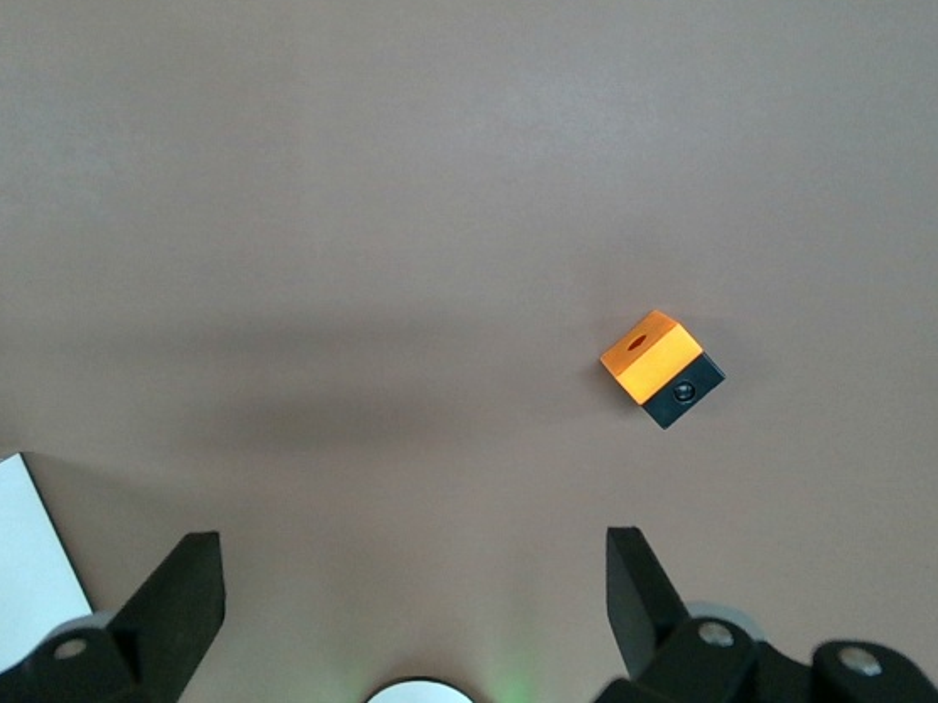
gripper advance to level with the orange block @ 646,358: 39cm
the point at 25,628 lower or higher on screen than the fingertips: lower
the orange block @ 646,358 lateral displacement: right by 18cm
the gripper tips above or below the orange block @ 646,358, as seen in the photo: below
